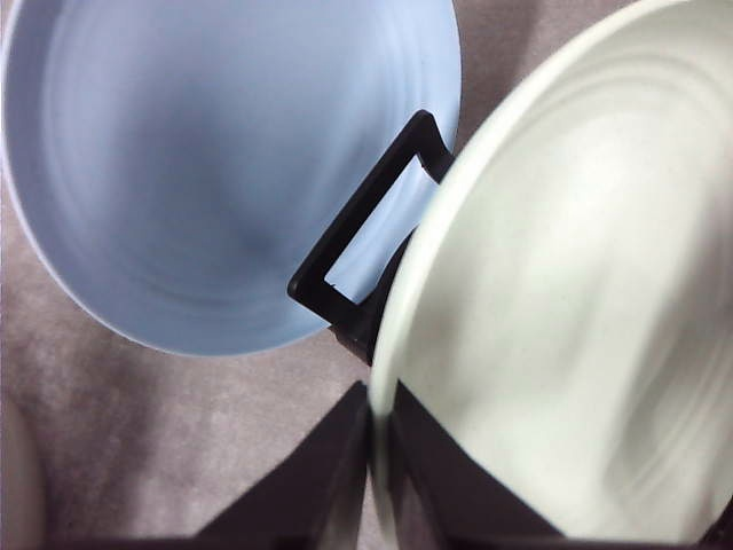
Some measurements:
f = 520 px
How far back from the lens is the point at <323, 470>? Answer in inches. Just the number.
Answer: 3.3
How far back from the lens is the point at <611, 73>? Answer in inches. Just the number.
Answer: 5.1
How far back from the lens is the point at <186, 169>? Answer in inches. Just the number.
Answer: 8.4
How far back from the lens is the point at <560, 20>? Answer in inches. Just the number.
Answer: 12.6
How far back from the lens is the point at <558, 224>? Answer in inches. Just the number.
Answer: 5.9
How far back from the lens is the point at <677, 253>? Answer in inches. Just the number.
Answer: 6.8
